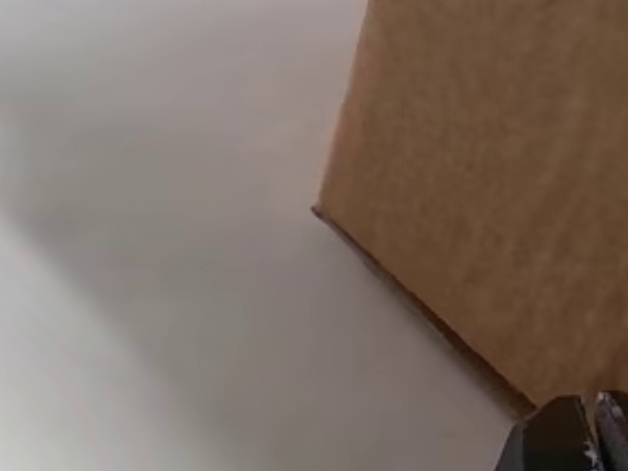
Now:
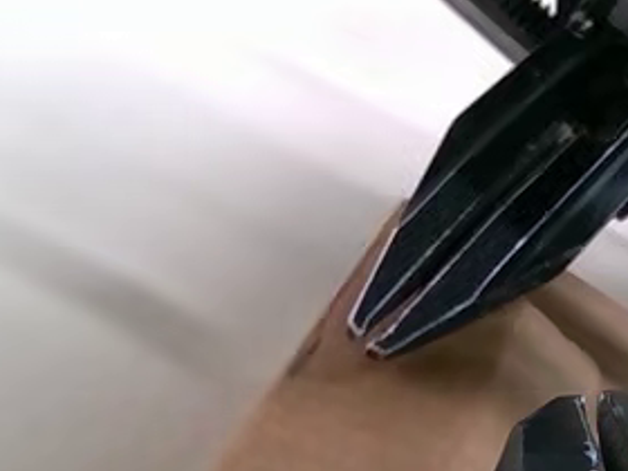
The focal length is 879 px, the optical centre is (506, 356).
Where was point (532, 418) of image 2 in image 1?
on the gripper
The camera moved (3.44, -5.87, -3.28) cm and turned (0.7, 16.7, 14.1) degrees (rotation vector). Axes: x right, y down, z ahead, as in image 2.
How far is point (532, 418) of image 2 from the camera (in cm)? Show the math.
Match in image 1: it moves with the camera, so can't triangulate
Depth by eye: about 8.2 cm
